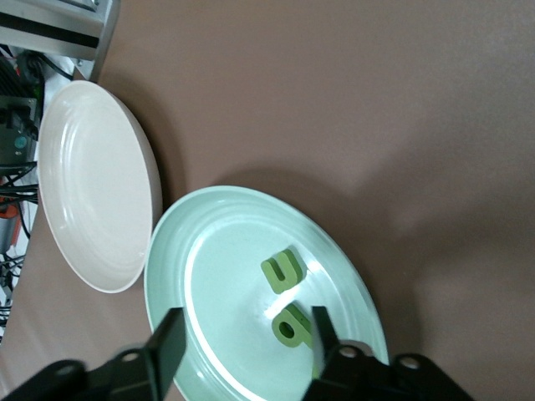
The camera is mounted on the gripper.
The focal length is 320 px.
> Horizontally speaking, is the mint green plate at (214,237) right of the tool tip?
no
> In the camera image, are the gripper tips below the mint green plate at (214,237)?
yes
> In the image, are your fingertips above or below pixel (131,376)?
above
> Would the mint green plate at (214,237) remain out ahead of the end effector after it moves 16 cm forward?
no
